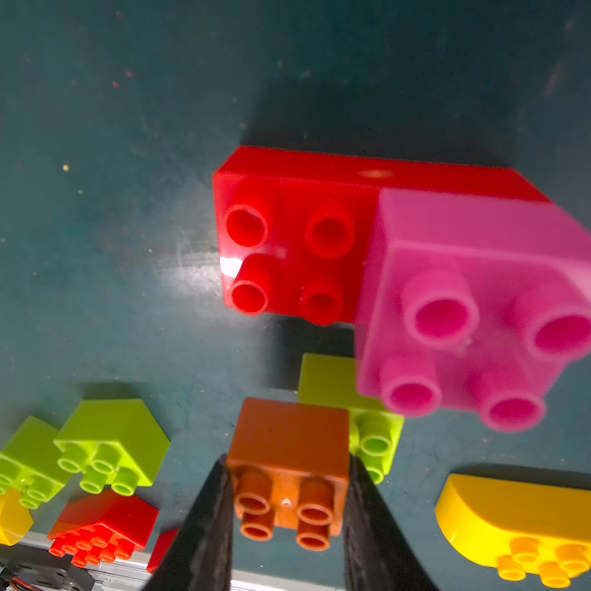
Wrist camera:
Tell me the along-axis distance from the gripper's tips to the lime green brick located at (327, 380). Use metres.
0.017 metres
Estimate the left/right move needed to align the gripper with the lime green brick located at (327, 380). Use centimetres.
1.5 centimetres right
